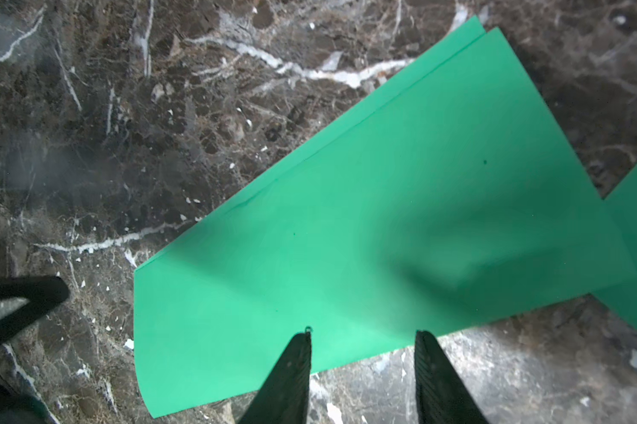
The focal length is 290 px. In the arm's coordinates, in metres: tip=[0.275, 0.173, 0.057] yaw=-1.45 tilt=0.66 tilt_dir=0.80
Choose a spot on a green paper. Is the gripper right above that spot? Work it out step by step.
Green paper: pixel (440, 224)
Spot straight below the gripper: (396, 303)
Gap right in the picture ≈ 0.019 m
Gap up in the picture ≈ 0.035 m
Picture right, in the arm's axes = (cos(yaw), sin(yaw)) = (cos(-1.45), sin(-1.45)) = (0.121, -0.993)
Picture up, in the arm's axes = (-sin(yaw), cos(yaw)) = (0.993, 0.121)
Move = gap right × picture right + gap up × picture up = 0.019 × (0.121, -0.993) + 0.035 × (0.993, 0.121) = (0.037, -0.015) m
New position = tip + move = (0.275, 0.173) + (0.037, -0.015) = (0.312, 0.158) m
Distance to move = √(0.037² + (-0.015)²) = 0.040 m
Lined up (within 0.02 m)? 0.040 ≥ 0.02, so no
